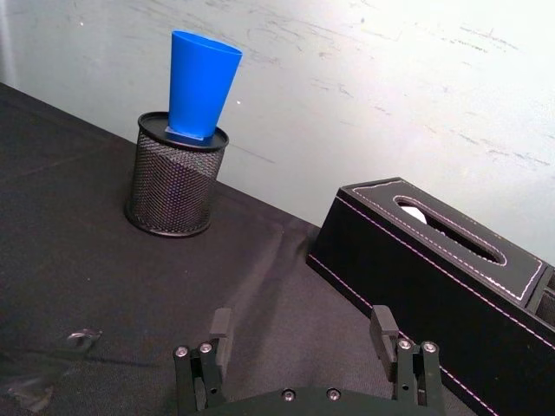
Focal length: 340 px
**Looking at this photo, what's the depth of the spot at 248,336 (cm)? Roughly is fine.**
26 centimetres, roughly.

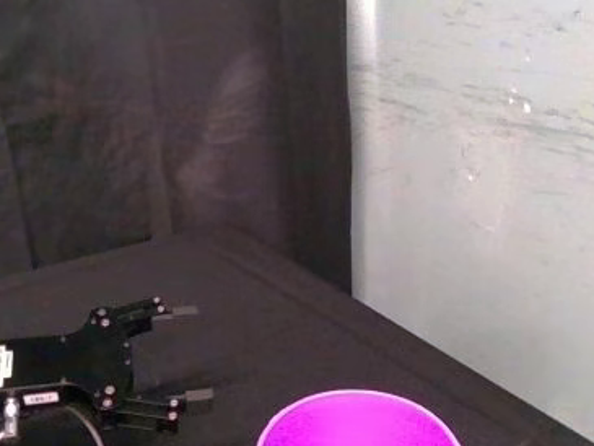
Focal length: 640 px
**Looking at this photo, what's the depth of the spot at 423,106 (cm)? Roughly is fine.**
96 centimetres, roughly.

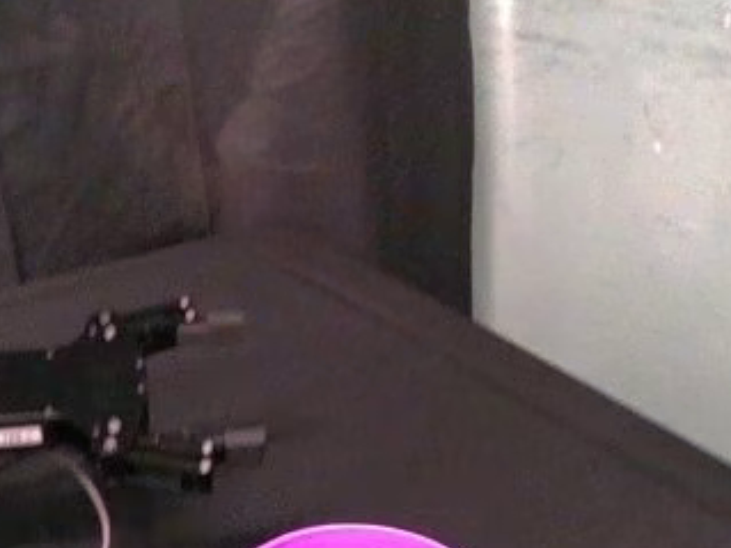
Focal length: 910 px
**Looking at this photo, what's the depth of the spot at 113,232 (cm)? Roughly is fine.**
86 centimetres, roughly.

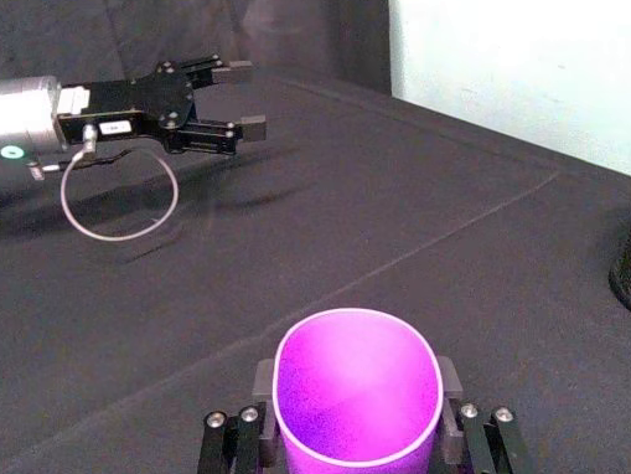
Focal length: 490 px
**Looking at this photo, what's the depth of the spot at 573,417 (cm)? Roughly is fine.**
23 centimetres, roughly.

